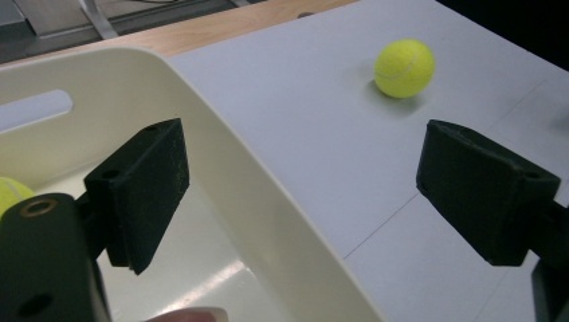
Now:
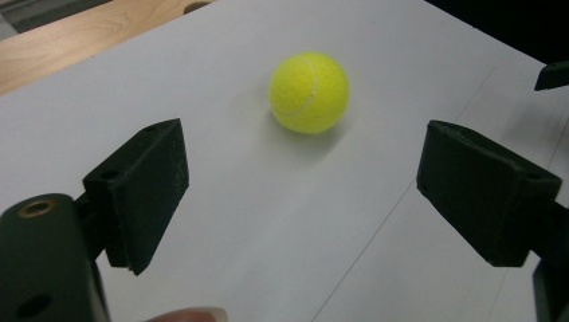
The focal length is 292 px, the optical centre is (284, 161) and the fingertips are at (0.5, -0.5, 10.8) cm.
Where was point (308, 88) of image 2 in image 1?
[410, 59]
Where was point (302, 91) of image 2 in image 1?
[405, 61]
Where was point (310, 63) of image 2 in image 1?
[412, 44]
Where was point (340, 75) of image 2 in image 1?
[431, 55]
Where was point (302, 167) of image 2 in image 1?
[388, 121]
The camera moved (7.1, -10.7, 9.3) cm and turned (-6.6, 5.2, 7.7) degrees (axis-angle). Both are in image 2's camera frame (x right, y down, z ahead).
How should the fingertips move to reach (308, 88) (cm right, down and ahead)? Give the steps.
Same point in image 1: (410, 59)
Lens distortion: small
With the camera's turn undone = (410, 59) rotated by (6.6, -5.2, -7.7) degrees = (368, 9)
Disparity in y = 9 − 88 = -79 px
Pixels from centre = 9 − 161 = -152 px
Depth = (focal length × move down − pixels from centre × move ahead) / disparity = (292 × (-10.7) − (-152) × 9.3) / (-79) = (-3124.4 − (-1413.6)) / (-79) = -1710.8 / (-79) = 21.7 cm
Right of the camera = (x − centre x) × depth / focal length = (308 − 284) × 21.7 / 292 = 1.8 cm
Down from the camera = (y − centre y) × depth / focal length = (88 − 161) × 21.7 / 292 = -5.4 cm
Offset = (right, down, depth) − fingertips = (1.8, -5.4, 21.7) − (0.5, -0.5, 10.8) = (1.3, -4.9, 10.9) cm
Would the fingertips close on that exact spot? no
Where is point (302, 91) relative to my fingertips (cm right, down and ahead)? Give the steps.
Same point in image 1: (405, 61)
Lens distortion: small
With the camera's turn undone = (405, 61) rotated by (6.6, -5.2, -7.7) degrees = (363, 11)
Disparity in y = 11 − 91 = -80 px
Pixels from centre = 11 − 161 = -150 px
Depth = (focal length × move down − pixels from centre × move ahead) / disparity = (292 × (-10.7) − (-150) × 9.3) / (-80) = (-3124.4 − (-1395)) / (-80) = -1729.4 / (-80) = 21.6 cm
Right of the camera = (x − centre x) × depth / focal length = (302 − 284) × 21.6 / 292 = 1.3 cm
Down from the camera = (y − centre y) × depth / focal length = (91 − 161) × 21.6 / 292 = -5.2 cm
Offset = (right, down, depth) − fingertips = (1.3, -5.2, 21.6) − (0.5, -0.5, 10.8) = (0.8, -4.7, 10.8) cm
Would the fingertips close on that exact spot? no
